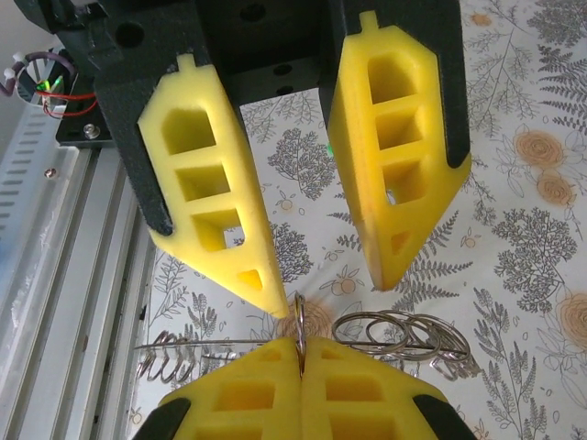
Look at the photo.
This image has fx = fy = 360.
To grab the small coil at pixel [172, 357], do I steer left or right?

left

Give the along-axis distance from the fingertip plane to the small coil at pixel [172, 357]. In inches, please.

about 4.3 inches

